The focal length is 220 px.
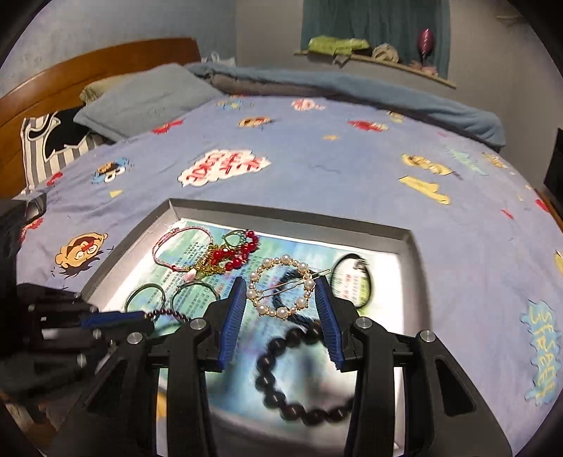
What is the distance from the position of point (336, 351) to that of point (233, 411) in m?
0.10

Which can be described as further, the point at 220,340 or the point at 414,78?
the point at 414,78

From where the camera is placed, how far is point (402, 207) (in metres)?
0.27

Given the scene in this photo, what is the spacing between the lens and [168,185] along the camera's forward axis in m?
0.34

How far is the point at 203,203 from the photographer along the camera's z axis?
24.7 cm

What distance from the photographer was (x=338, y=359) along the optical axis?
0.217 ft

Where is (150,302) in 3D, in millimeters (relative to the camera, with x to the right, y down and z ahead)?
(-126, 70, 178)

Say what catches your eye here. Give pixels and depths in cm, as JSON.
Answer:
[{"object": "pearl hair clip", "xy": [282, 288], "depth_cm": 18.8}]

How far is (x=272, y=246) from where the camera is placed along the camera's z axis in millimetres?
226

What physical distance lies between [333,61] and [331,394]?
2.30 m

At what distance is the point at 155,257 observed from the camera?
22.2 cm

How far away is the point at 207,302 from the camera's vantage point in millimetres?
180

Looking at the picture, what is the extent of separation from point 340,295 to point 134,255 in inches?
9.05

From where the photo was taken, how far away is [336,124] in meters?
0.58

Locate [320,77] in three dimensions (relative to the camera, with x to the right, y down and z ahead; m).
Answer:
(0.206, -0.756, 0.855)

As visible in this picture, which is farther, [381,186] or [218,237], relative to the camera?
[381,186]

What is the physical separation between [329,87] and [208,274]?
1.03m

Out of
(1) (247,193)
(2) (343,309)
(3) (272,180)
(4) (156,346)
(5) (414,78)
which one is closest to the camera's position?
(4) (156,346)
